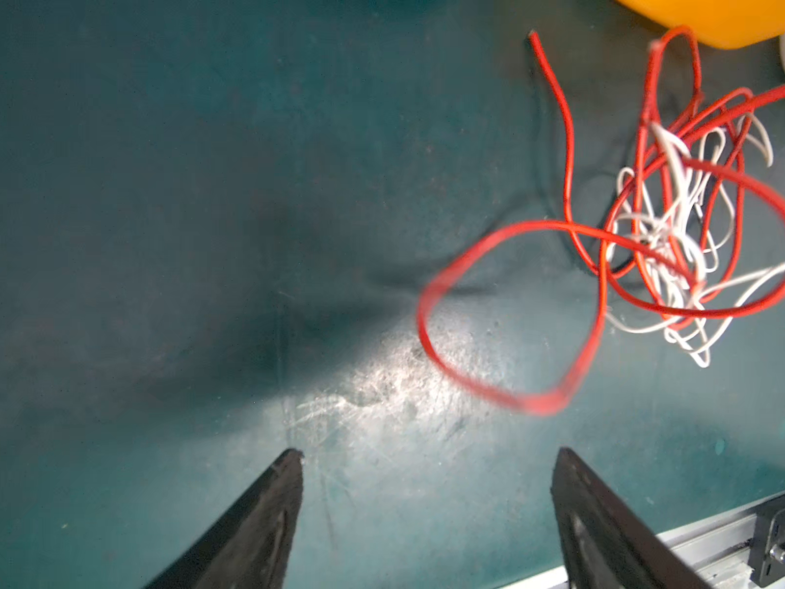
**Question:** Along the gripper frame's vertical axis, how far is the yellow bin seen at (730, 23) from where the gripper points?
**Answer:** Up by 12.1 cm

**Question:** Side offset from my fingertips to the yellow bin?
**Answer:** Right by 14.2 cm

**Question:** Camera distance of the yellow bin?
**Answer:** 15.3 cm

